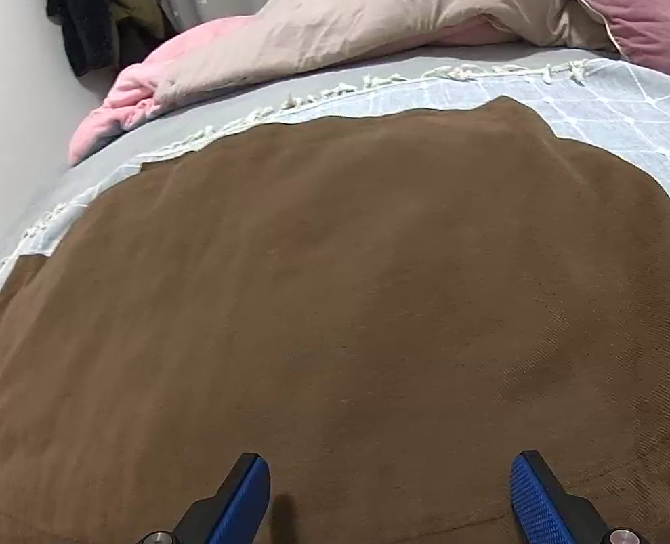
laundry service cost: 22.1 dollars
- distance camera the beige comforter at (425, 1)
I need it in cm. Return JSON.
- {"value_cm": 57}
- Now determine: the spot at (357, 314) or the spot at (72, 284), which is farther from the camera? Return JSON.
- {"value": "spot at (72, 284)"}
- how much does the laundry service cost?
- 22.1 dollars
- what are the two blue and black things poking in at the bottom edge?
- they look like the fingers of the gripper.
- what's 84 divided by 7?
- it's 12
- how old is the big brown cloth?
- i can't tell its age from a photo.
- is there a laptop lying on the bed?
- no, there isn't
